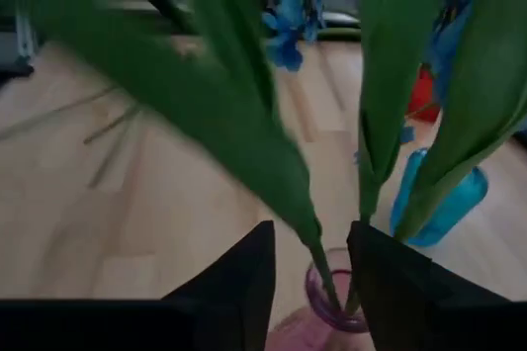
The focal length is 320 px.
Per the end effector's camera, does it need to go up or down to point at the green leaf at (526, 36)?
up
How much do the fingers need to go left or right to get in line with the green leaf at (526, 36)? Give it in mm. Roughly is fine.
right by 46
